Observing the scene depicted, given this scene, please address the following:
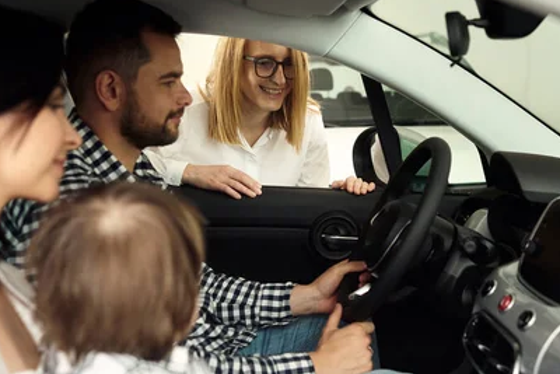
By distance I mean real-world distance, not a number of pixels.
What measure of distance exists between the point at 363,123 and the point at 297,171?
32cm

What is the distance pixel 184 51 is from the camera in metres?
2.10

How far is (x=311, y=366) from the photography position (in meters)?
1.68

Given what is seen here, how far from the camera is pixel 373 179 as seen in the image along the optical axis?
8.49ft

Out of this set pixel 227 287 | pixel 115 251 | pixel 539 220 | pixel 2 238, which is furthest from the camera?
pixel 227 287

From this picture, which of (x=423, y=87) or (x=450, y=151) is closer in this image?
(x=450, y=151)

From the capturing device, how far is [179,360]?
1.22 metres

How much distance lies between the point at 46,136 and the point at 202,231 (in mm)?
264

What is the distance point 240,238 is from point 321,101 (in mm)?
1313

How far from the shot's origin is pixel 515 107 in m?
2.19

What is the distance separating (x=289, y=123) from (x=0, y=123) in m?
1.80

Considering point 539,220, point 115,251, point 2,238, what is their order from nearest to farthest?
point 115,251, point 2,238, point 539,220

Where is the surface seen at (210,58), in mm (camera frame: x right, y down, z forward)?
(-222, -413, 2750)

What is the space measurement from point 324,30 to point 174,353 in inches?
42.7

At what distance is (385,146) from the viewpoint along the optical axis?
2547 millimetres

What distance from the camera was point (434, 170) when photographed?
171 cm

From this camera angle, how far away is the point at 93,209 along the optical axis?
1152 millimetres

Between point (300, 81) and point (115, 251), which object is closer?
point (115, 251)

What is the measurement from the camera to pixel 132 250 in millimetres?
1125

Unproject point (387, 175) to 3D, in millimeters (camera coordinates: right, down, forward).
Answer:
(320, -33, 2560)

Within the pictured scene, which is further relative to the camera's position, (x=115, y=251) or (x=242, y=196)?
(x=242, y=196)

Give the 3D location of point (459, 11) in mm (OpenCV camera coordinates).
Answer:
(315, -306, 1500)

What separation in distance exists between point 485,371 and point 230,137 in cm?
135
